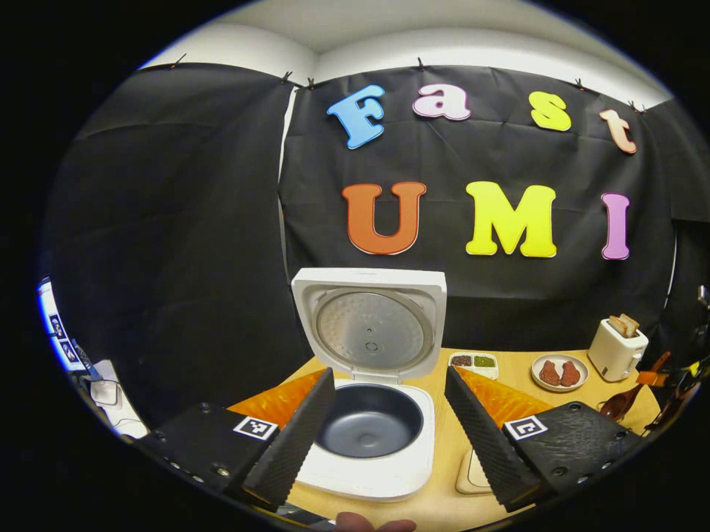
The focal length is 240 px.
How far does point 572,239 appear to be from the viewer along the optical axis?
0.56 metres

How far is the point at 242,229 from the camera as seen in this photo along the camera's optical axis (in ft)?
2.59

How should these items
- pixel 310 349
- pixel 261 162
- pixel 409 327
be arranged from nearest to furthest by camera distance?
pixel 409 327
pixel 261 162
pixel 310 349

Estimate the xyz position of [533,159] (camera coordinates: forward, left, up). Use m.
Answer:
(0.566, -0.597, 0.435)

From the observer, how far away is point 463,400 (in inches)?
3.85

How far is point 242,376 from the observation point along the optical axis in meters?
0.77

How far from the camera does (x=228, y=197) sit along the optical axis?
0.72 m

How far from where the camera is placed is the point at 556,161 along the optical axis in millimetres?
533

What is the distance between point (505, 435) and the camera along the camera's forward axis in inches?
2.08

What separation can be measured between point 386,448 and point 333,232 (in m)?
0.78

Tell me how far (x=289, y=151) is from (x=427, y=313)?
0.94 meters

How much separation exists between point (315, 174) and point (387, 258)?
1.554ft

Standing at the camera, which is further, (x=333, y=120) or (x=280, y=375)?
(x=280, y=375)

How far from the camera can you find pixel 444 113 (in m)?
0.65

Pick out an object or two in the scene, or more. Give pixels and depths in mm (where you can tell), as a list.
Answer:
- rice cooker [376, 436]: 313 mm
- lid [372, 325]: 337 mm
- desk [518, 366]: 494 mm
- spoon [620, 403]

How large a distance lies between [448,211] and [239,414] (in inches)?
31.44

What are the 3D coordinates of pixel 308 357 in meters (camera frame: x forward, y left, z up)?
(1.033, 0.238, -0.484)

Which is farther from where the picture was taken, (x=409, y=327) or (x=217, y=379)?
(x=217, y=379)
